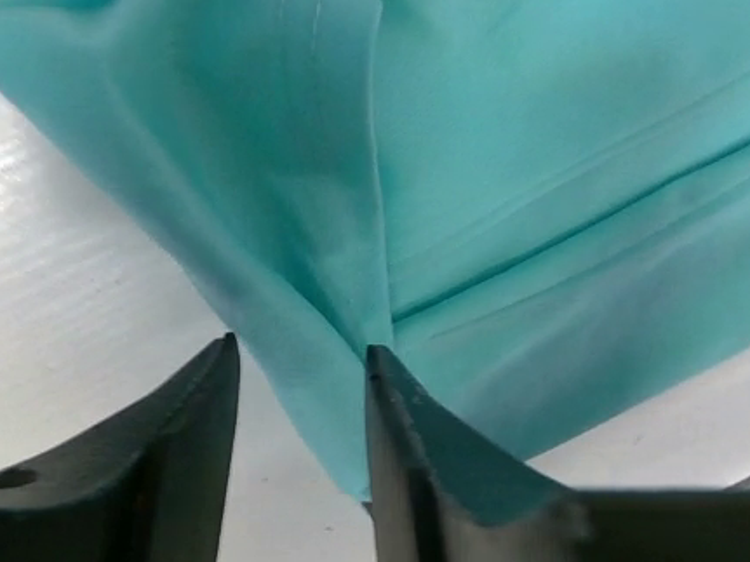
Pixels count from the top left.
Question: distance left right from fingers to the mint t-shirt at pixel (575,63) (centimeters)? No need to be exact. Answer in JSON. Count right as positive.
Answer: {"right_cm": 7}

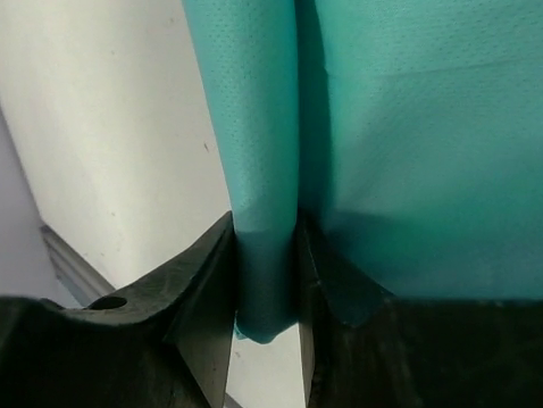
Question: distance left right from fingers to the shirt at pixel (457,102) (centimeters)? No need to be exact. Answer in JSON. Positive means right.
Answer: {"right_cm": 4}

